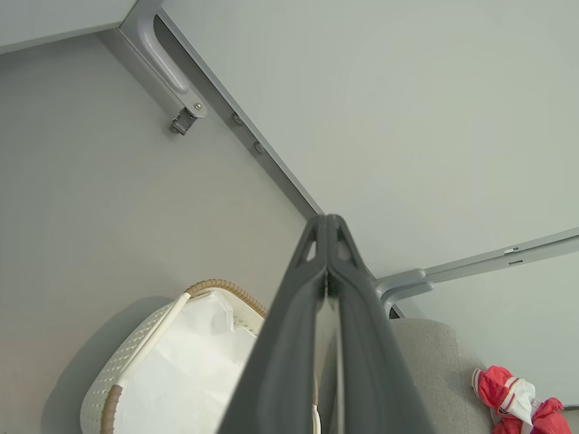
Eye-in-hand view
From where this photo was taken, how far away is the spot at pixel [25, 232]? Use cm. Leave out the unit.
42.2
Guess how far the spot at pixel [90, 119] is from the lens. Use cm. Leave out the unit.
55.3
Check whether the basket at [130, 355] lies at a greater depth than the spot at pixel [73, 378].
no
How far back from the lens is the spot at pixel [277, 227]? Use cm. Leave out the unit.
83.0
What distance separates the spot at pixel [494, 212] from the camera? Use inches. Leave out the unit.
28.0
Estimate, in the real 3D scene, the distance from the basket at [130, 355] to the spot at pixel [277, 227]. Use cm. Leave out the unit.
52.9
